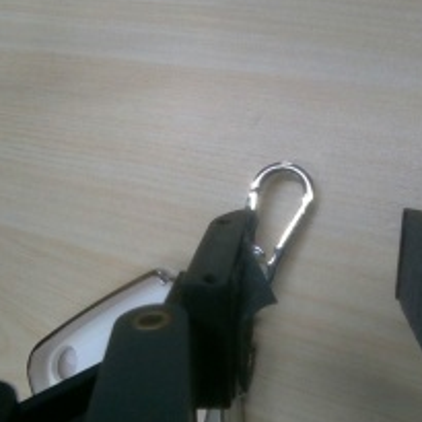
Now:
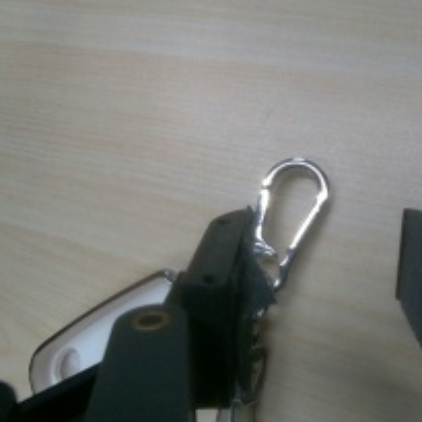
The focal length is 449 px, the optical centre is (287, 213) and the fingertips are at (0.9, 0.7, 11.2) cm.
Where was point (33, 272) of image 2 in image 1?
[31, 273]
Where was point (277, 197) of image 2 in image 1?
[264, 199]
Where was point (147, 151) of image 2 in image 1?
[140, 156]
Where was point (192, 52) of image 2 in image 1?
[184, 60]
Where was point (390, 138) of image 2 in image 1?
[372, 143]
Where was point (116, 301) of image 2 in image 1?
[110, 300]
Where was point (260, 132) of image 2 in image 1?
[249, 137]
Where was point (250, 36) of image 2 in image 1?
[239, 45]
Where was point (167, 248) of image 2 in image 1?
[160, 248]
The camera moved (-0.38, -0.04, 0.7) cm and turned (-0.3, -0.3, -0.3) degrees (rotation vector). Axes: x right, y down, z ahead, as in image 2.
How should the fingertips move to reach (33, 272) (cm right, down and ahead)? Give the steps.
Same point in image 1: (31, 273)
Lens distortion: small
Corrected for the turn = (31, 273) rotated by (0.3, 0.3, 0.3) degrees = (34, 269)
Parallax in y = 269 - 272 = -3 px, too small to triangulate
Estimated depth ~ 18.8 cm
Right of the camera = (x - centre x) * depth / focal length = (33 - 287) * 18.8 / 449 = -10.6 cm
Down from the camera = (y - centre y) * depth / focal length = (272 - 213) * 18.8 / 449 = 2.5 cm
Offset = (right, down, depth) - fingertips = (-10.6, 2.5, 18.8) - (0.9, 0.7, 11.2) = (-11.5, 1.8, 7.6) cm
Between the fingers? no
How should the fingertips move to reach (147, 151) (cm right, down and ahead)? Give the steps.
Same point in image 1: (140, 156)
Lens distortion: small
Corrected for the turn = (140, 156) rotated by (0.3, 0.3, 0.3) degrees = (143, 153)
Parallax in x = 143 - 147 = -4 px, too small to triangulate
Estimated depth ~ 17.7 cm
Right of the camera = (x - centre x) * depth / focal length = (147 - 287) * 17.7 / 449 = -5.5 cm
Down from the camera = (y - centre y) * depth / focal length = (151 - 213) * 17.7 / 449 = -2.4 cm
Offset = (right, down, depth) - fingertips = (-5.5, -2.4, 17.7) - (0.9, 0.7, 11.2) = (-6.4, -3.1, 6.5) cm
Between the fingers? no
